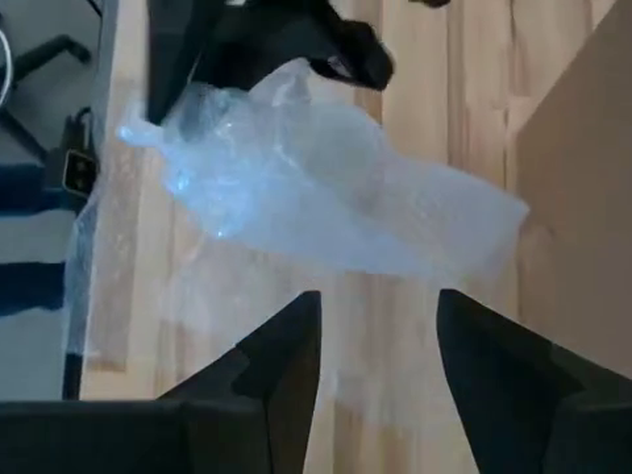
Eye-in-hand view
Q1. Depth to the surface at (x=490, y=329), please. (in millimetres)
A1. 79 millimetres

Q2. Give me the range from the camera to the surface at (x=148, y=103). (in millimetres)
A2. 178 millimetres

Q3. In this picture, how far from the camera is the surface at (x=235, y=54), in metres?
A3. 0.191 metres

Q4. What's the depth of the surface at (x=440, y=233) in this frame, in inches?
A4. 16.2 inches

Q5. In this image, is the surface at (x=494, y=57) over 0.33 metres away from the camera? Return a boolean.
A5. true

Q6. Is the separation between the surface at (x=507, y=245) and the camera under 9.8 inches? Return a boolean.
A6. false

